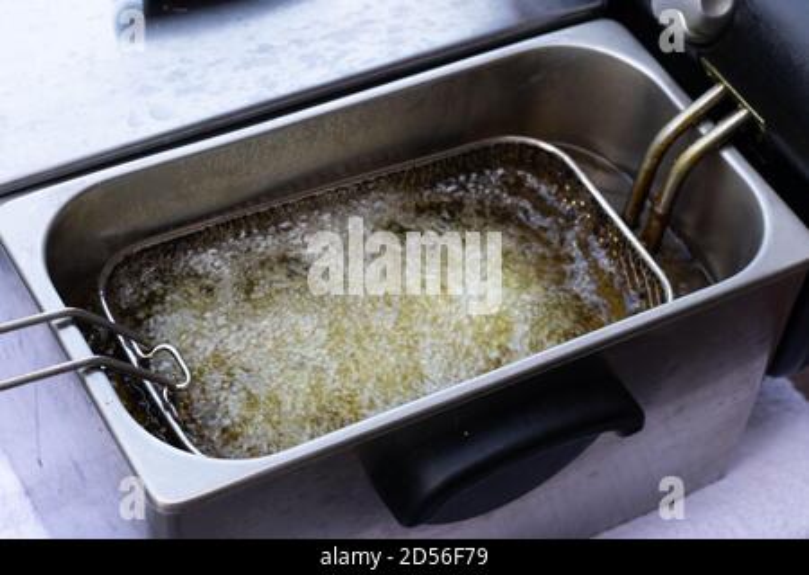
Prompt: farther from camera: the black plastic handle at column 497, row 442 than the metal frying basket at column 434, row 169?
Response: no

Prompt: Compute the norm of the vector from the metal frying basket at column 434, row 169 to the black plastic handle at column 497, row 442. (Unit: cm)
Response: Close to 16.5 centimeters.

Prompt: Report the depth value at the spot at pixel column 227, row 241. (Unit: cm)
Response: Roughly 88.6 centimeters from the viewpoint.

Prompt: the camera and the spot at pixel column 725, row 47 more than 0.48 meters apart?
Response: yes

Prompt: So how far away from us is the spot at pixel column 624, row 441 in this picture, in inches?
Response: I'd say 33.7 inches.

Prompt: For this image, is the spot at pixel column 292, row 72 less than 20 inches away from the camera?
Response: no

